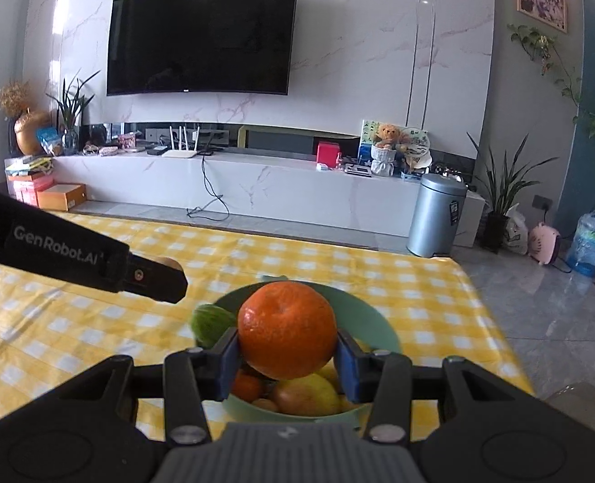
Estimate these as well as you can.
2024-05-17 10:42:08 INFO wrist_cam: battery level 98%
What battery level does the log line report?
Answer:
98%
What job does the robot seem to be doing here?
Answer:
Picking up or placing fruit
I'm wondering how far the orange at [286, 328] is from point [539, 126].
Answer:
That's roughly 2.43 meters.
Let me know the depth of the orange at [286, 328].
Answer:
The orange at [286, 328] sits about 0.13 meters away.
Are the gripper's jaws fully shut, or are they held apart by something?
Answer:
Held apart, around an orange fruit
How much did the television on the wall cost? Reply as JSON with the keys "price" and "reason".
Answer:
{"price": null, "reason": "The photo doesn't show what the television cost, so I can't tell."}
